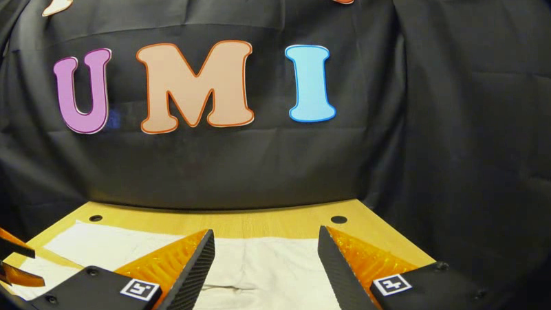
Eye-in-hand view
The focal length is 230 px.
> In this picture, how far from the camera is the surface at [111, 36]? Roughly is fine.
45 centimeters
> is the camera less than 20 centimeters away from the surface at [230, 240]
no
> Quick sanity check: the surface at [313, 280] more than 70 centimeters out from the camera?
no
